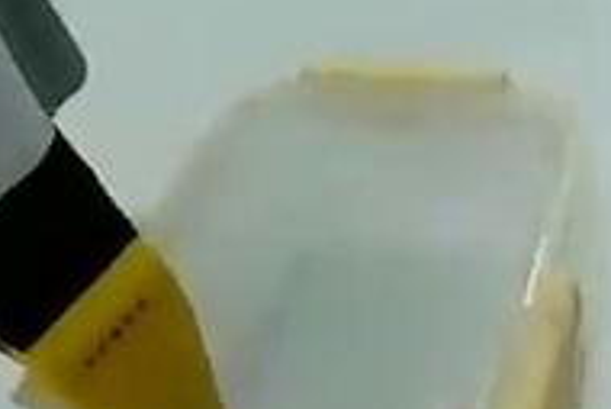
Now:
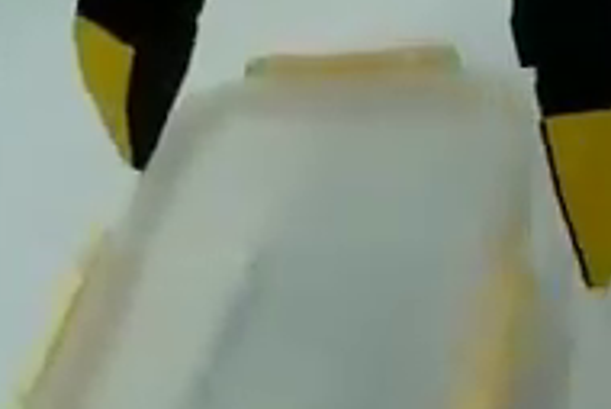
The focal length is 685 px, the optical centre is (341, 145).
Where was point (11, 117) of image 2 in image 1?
out of view
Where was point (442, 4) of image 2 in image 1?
[302, 43]
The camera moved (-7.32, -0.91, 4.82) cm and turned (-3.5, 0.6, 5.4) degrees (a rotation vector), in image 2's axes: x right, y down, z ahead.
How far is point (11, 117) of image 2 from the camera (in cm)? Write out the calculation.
Match in image 1: out of view, so can't triangulate
Depth by eye ~ 38.5 cm
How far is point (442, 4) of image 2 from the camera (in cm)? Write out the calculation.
Match in image 1: (302, 43)
Lens distortion: small
Corrected for the turn = (302, 43) rotated by (3.5, -0.6, -5.4) degrees = (283, 4)
Shift in x = 283 - 442 = -159 px
Pixels from centre = 283 - 341 = -58 px
Depth = (focal length * move right - pixels from centre * move ahead) / shift = (685 * (-7.32) - (-58) * 4.82) / (-159) = (-5014.2 - (-279.56)) / (-159) = -4734.64 / (-159) = 29.8 cm
